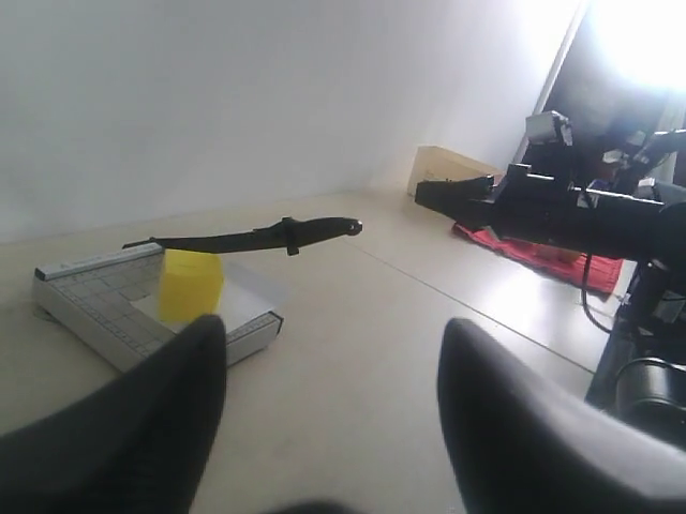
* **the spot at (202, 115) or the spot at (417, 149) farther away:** the spot at (417, 149)
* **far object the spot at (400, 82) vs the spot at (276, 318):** the spot at (400, 82)
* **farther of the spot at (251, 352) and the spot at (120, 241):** the spot at (120, 241)
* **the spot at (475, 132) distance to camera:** 203 cm
